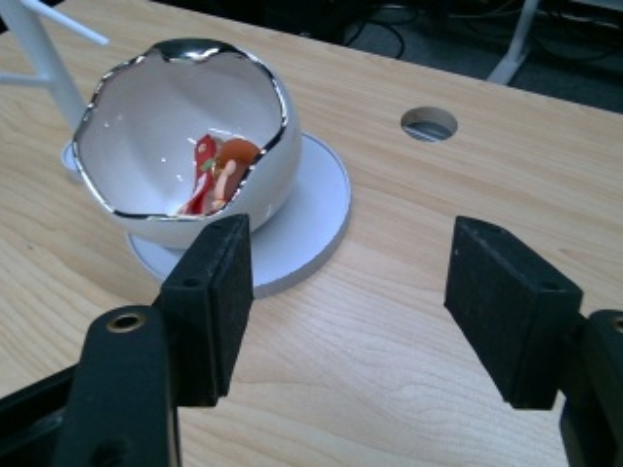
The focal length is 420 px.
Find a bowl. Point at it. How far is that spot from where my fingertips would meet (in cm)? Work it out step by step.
Where the fingertips would meet: at (350, 258), depth ~ 11.2 cm
Bowl: at (187, 143), depth ~ 32.0 cm
Forward = object depth - fingertip depth = 32.0 - 11.2 = 20.8 cm
Right of the fingertips ~ -10.6 cm
Down from the fingertips ~ -7.5 cm
Distance = sqrt(forward**2 + right**2 + down**2) = sqrt(20.8**2 + (-10.6)**2 + (-7.5)**2) = 24.5 cm
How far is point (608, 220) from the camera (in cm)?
30.1
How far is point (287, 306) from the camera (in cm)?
27.3
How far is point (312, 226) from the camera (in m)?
0.295
